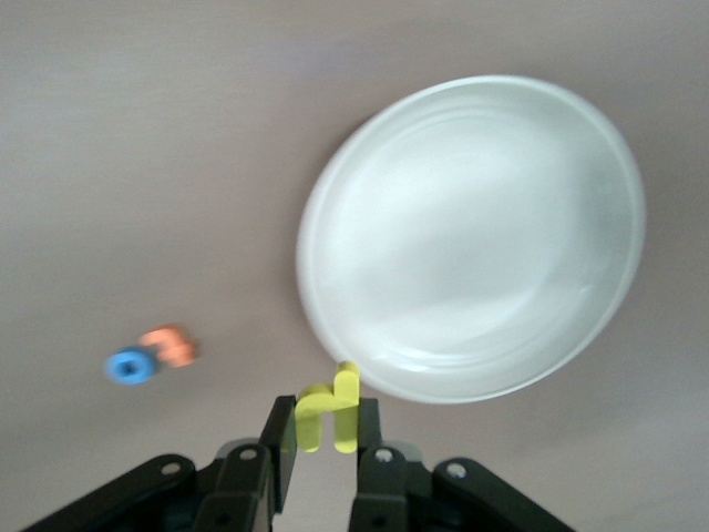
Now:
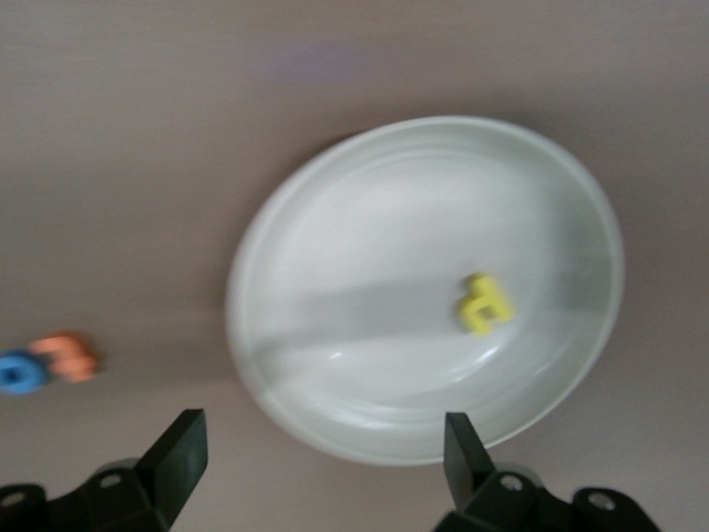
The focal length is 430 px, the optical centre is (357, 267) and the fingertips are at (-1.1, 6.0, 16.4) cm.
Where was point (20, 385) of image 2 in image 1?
[136, 375]
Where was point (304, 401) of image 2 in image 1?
[373, 355]
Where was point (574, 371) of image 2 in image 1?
[600, 311]
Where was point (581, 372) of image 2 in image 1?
[607, 311]
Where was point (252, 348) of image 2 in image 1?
[326, 316]
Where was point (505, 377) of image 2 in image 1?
[539, 320]
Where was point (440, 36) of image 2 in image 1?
[439, 14]
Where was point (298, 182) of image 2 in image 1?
[339, 164]
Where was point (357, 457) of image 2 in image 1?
[424, 399]
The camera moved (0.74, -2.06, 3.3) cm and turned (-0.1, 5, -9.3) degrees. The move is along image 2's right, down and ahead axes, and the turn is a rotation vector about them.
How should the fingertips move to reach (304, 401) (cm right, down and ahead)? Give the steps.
Same point in image 1: (373, 355)
Lens distortion: small
Without the rotation = (373, 355) rotated by (0.1, -5, 9.3) degrees = (321, 353)
Parallax in y = 353 - 401 = -48 px
Pixels from centre = 353 - 267 = 86 px
Depth = (focal length * move down - pixels from centre * move ahead) / parallax = (430 * (-2.06) - 86 * 3.3) / (-48) = (-885.8 - 283.8) / (-48) = -1169.6 / (-48) = 24.4 cm
Right of the camera = (x - centre x) * depth / focal length = (304 - 357) * 24.4 / 430 = -3.0 cm
Down from the camera = (y - centre y) * depth / focal length = (401 - 267) * 24.4 / 430 = 7.6 cm
Offset = (right, down, depth) - fingertips = (-3.0, 7.6, 24.4) - (-1.1, 6.0, 16.4) = (-1.9, 1.6, 8.0) cm
Would closing now pinch that exact spot? no
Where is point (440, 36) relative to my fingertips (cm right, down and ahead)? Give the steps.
Same point in image 1: (439, 14)
Lens distortion: small
Without the rotation = (439, 14) rotated by (0.1, -5, 9.3) degrees = (440, 31)
Parallax in y = 31 - 36 = -5 px, too small to triangulate
Estimated depth ≈ 19.1 cm
Right of the camera = (x - centre x) * depth / focal length = (440 - 357) * 19.1 / 430 = 3.7 cm
Down from the camera = (y - centre y) * depth / focal length = (36 - 267) * 19.1 / 430 = -10.3 cm
Offset = (right, down, depth) - fingertips = (3.7, -10.3, 19.1) - (-1.1, 6.0, 16.4) = (4.8, -16.3, 2.7) cm
Would closing now pinch that exact spot? no
